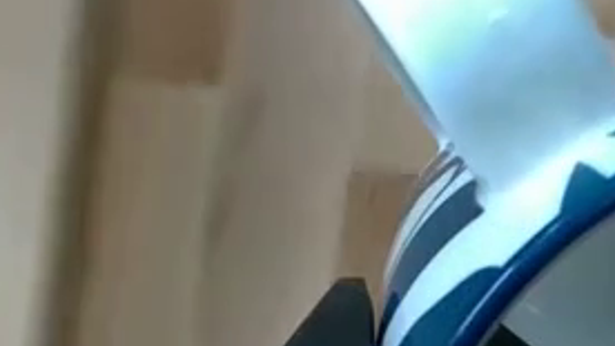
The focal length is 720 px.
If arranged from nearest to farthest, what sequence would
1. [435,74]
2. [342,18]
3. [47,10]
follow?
1. [435,74]
2. [47,10]
3. [342,18]

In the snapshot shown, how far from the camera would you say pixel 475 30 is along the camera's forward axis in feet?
0.255

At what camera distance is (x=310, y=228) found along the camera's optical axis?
22.8cm

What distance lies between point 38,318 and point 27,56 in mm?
68

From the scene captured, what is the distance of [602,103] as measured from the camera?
0.078 meters

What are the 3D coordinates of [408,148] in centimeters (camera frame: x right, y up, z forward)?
(3.2, 0.8, 22.4)

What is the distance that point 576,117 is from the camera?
0.256 ft

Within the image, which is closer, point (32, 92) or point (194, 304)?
point (32, 92)

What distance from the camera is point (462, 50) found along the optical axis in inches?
3.06

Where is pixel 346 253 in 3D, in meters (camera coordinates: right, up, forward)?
(0.012, -0.025, 0.227)

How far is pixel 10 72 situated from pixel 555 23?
0.151 m

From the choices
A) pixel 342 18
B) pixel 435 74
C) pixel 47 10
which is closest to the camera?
pixel 435 74

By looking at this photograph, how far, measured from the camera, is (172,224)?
0.759 ft

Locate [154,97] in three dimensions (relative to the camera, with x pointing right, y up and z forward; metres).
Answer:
(-0.048, 0.024, 0.230)

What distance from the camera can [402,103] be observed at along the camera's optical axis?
0.734ft

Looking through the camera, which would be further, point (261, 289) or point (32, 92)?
point (261, 289)

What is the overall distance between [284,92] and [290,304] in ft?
0.219

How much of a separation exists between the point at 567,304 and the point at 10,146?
5.57 inches

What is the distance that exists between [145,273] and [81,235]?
0.95 inches

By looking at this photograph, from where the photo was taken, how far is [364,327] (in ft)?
0.284

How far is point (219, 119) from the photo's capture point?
229 millimetres

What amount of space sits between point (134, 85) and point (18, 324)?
3.18 inches
